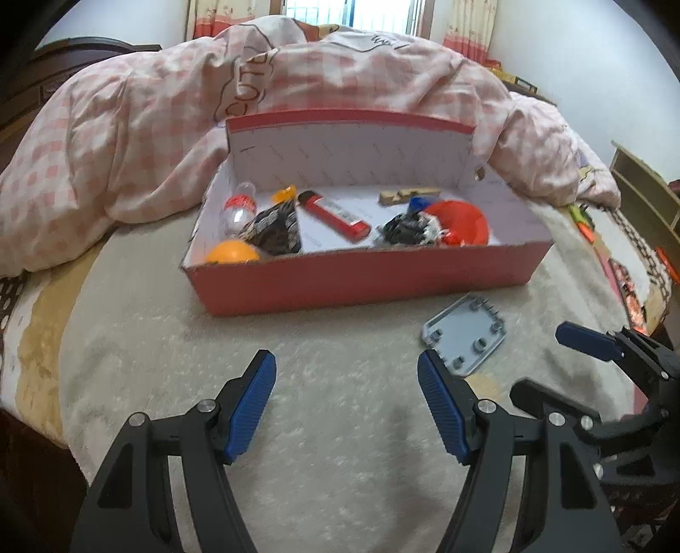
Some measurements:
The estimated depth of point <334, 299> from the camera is 16.3 cm.
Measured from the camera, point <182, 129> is 19.3 cm away.
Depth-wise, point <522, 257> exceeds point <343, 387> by 3.1 cm.
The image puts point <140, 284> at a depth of 16.8 cm.
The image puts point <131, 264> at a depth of 18.2 cm.
